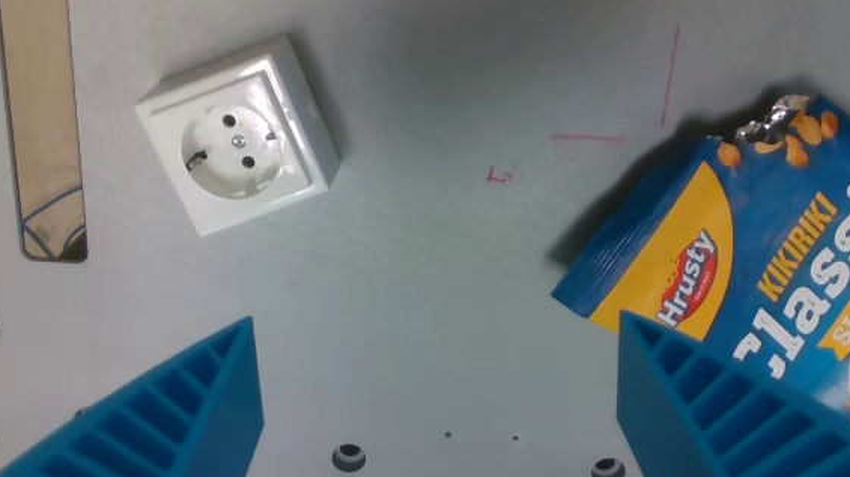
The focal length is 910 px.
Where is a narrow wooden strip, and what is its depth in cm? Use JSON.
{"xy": [38, 66], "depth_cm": 41.0}
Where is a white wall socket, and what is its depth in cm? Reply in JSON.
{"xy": [238, 134], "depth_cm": 38.6}
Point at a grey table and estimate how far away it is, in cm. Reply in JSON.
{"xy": [440, 247], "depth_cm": 45.2}
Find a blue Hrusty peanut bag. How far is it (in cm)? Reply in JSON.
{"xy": [763, 277], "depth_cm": 42.2}
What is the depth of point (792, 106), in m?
0.401
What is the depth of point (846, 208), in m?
0.409
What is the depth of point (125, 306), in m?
0.462
